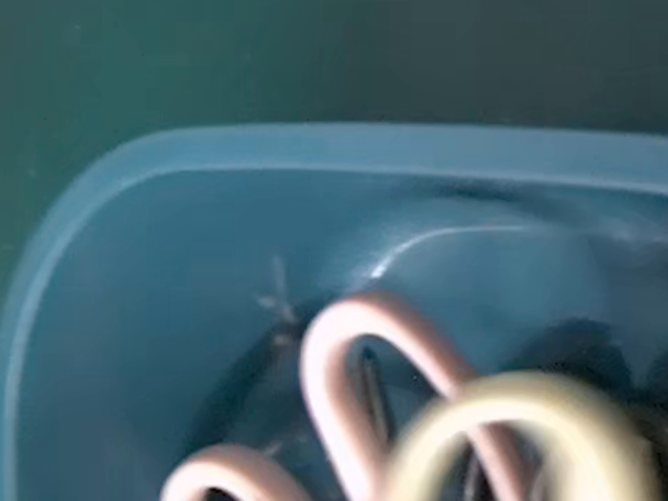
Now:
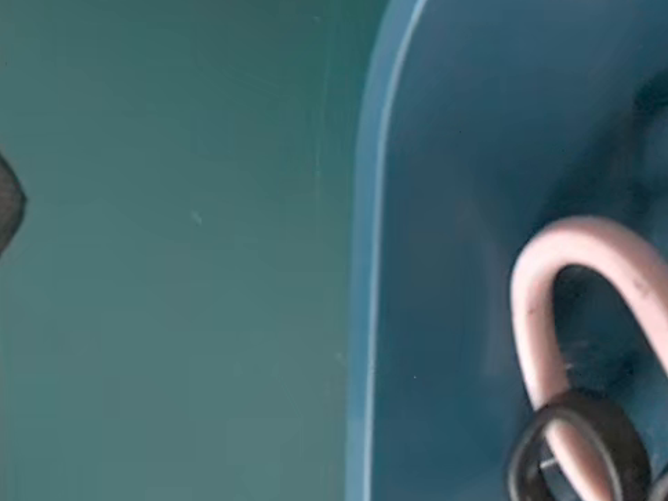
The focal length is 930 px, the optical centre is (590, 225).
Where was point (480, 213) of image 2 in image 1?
[129, 445]
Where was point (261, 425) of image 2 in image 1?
out of view
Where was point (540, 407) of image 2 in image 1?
out of view
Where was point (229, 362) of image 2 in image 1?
out of view
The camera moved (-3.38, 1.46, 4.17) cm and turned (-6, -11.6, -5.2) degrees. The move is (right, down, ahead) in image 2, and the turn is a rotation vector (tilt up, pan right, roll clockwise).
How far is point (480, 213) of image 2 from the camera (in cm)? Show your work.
Match in image 1: (129, 445)
Lens distortion: small, but non-square pixels can throw off triangulation
Depth ≈ 13.3 cm
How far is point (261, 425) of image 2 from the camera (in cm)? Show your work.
Match in image 1: out of view, so can't triangulate
Depth ≈ 26.2 cm
